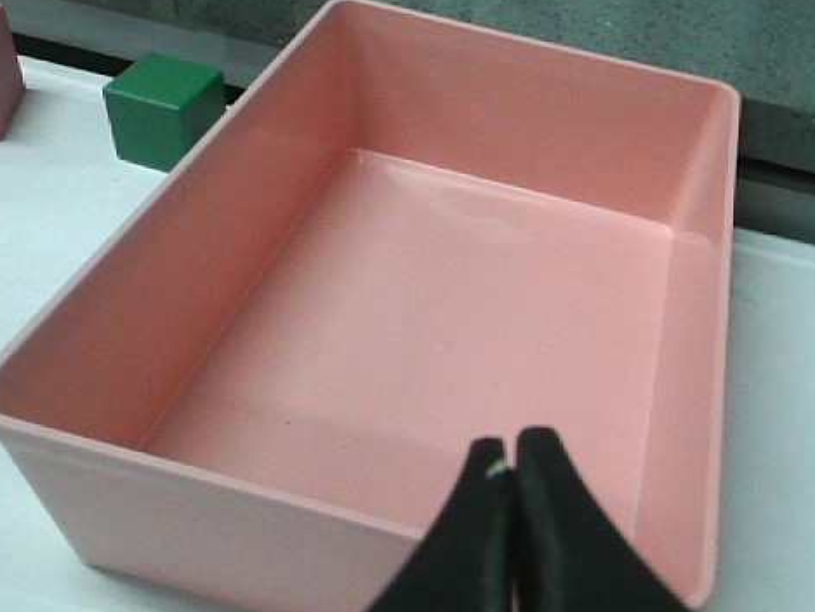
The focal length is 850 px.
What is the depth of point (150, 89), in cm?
49.6
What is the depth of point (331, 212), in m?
0.506
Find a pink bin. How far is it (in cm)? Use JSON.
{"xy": [449, 232], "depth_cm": 50.8}
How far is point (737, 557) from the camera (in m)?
0.379
